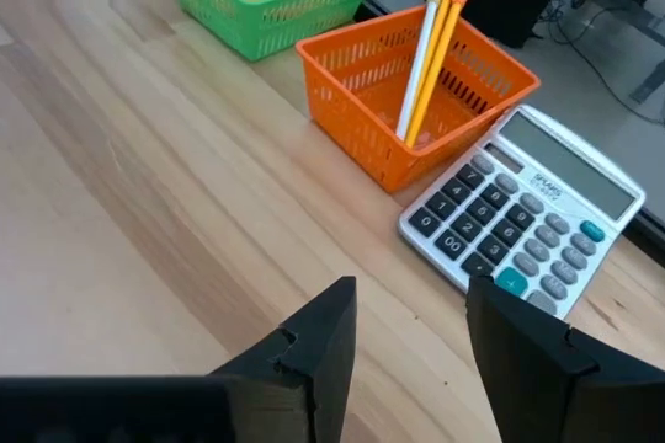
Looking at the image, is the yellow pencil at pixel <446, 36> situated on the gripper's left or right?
right
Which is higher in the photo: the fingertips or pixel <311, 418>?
the fingertips
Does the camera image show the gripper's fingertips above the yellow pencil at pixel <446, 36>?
no
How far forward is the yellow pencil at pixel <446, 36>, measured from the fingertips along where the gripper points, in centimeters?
24.6
